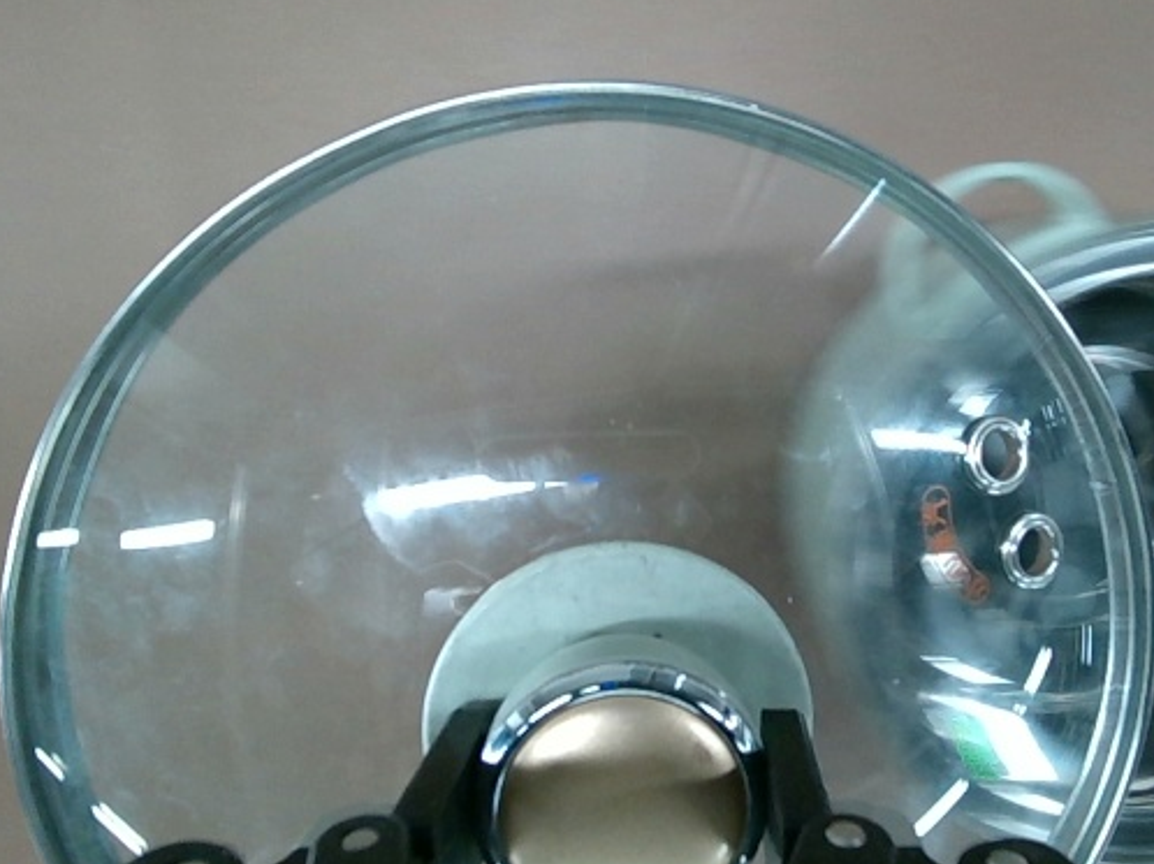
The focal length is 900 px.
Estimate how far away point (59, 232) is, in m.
0.418
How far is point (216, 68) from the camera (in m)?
0.404
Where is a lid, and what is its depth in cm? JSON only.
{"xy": [527, 325], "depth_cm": 38.6}
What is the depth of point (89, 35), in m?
0.401
